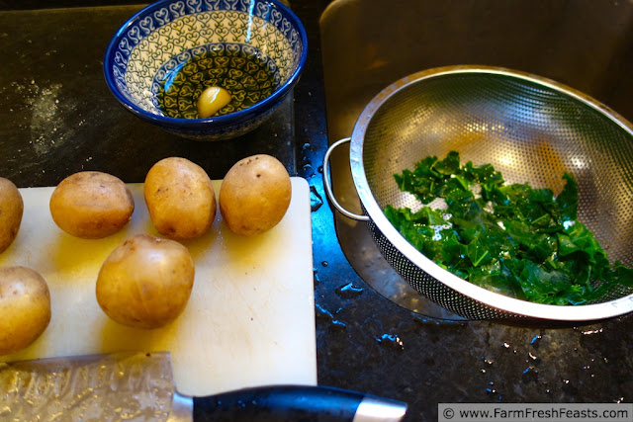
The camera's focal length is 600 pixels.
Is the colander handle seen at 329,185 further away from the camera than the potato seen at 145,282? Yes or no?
yes
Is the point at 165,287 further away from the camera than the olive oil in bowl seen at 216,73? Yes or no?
no
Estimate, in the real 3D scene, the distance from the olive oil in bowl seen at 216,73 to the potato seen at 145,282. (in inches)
8.6 inches
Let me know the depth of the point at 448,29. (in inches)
25.9 inches
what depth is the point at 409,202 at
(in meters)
0.572 meters
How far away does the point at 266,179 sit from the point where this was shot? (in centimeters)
41.0 centimeters
